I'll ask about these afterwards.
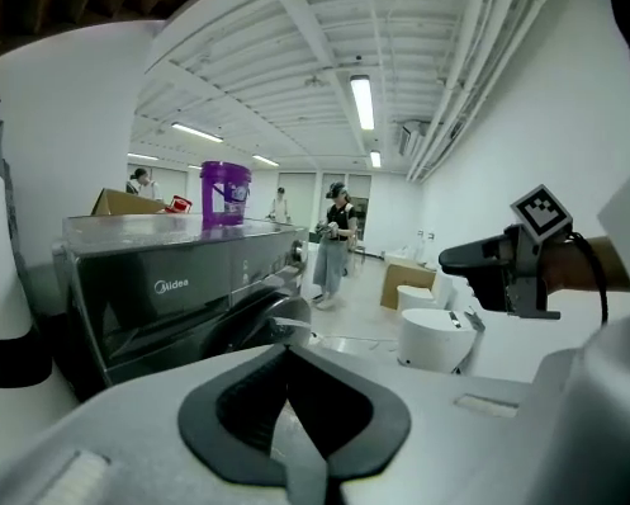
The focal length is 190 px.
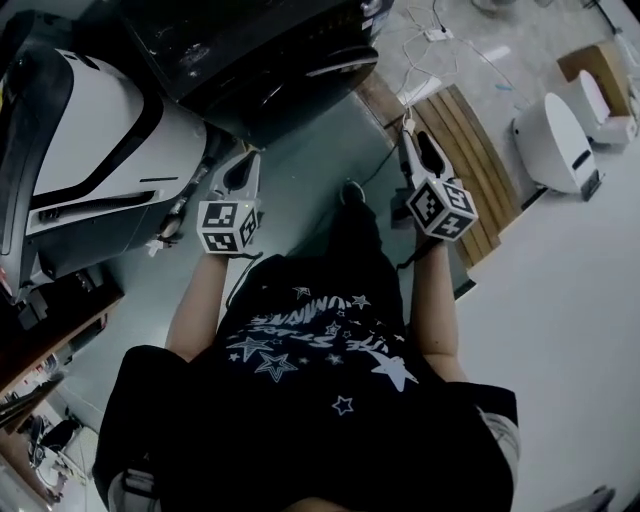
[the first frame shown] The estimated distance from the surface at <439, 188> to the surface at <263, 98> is 3.4 meters.
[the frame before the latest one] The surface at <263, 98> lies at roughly 2.3 meters from the camera.
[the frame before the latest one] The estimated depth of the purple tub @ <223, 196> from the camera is 0.5 meters.
